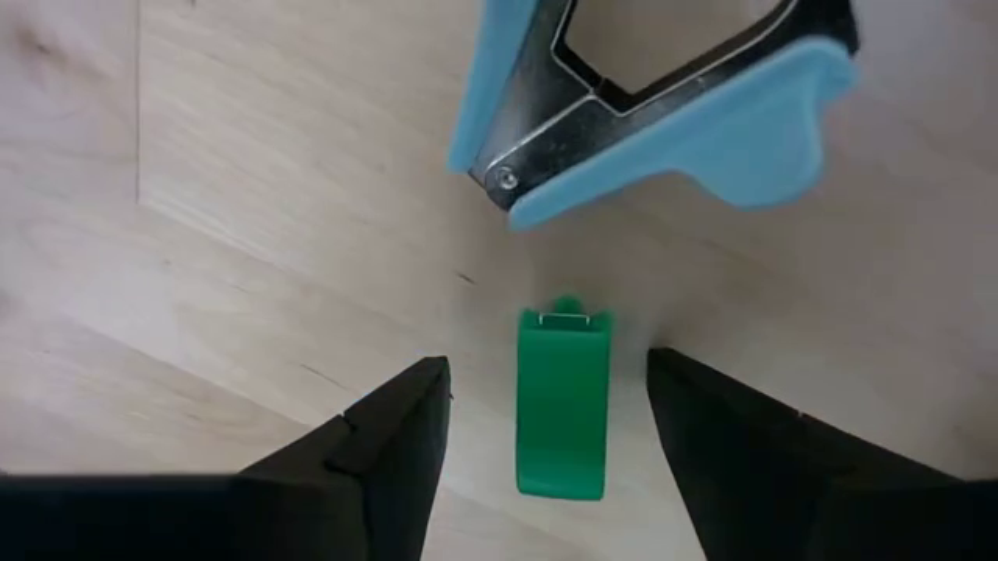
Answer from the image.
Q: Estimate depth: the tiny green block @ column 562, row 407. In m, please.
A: about 0.091 metres
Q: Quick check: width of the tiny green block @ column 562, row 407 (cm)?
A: about 1.6 centimetres
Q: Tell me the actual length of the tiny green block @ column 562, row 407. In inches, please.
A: about 1.5 inches
